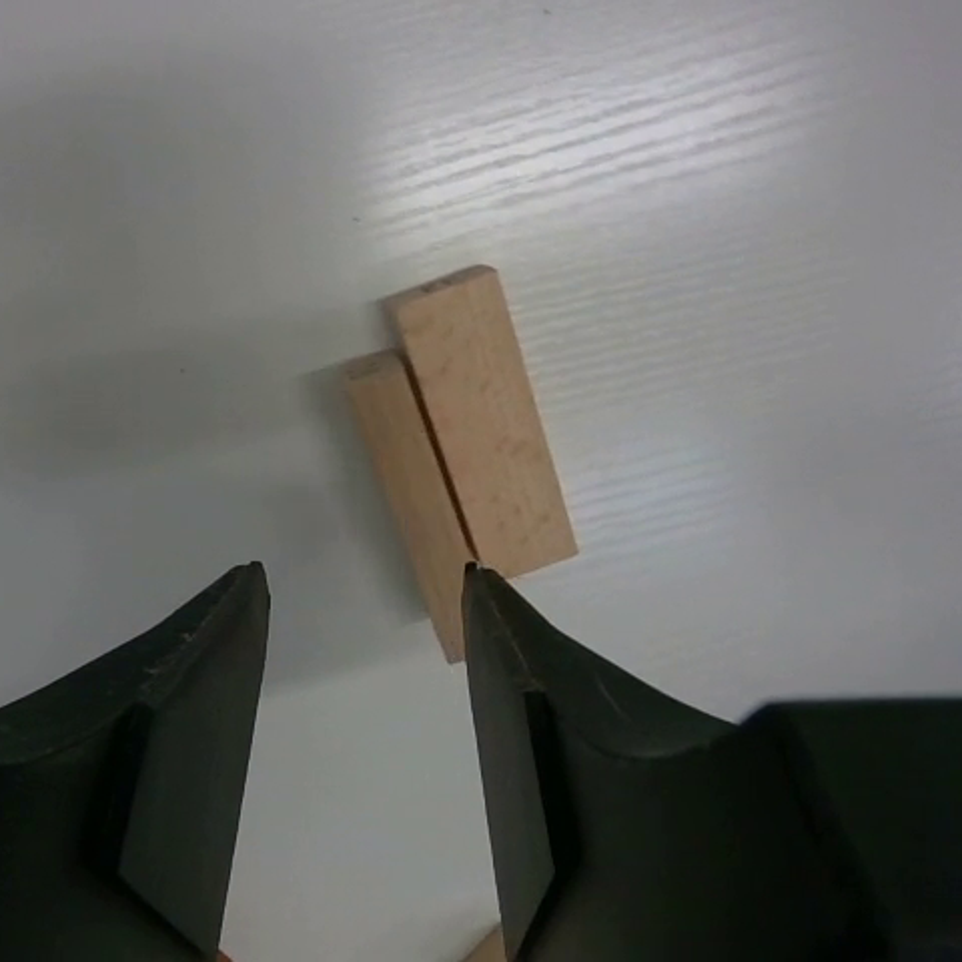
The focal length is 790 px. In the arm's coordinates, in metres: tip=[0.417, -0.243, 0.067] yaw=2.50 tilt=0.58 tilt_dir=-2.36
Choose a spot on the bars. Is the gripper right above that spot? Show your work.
Bars: pixel (479, 437)
Going straight down, the gripper lands at: (349, 491)
Gap right in the picture ≈ 0.031 m
Gap up in the picture ≈ 0.017 m
Picture right, in the arm's axes = (cos(yaw), sin(yaw)) = (cos(2.50), sin(2.50)) = (-0.801, 0.598)
Picture up, in the arm's axes = (-sin(yaw), cos(yaw)) = (-0.598, -0.801)
Move = gap right × picture right + gap up × picture up = 0.031 × (-0.801, 0.598) + 0.017 × (-0.598, -0.801) = (-0.035, 0.005) m
New position = tip + move = (0.417, -0.243) + (-0.035, 0.005) = (0.382, -0.238) m
Length of the move = √((-0.035)² + 0.005²) = 0.035 m
Lined up (within 0.02 m)? 0.035 ≥ 0.02, so no
